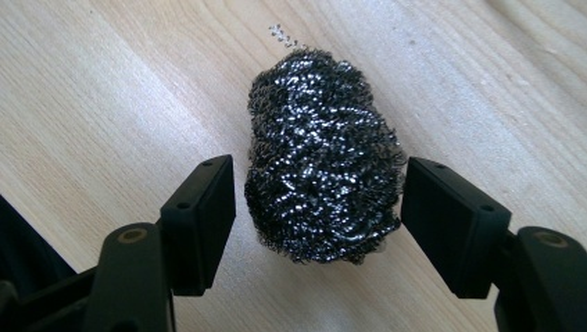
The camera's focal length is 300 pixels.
### Where in the image do you see a steel-wool scourer, and how far from the camera (in cm)?
(322, 157), 7.7 cm

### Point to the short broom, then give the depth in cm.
I don't see any short broom in this image.

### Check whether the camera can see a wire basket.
No.

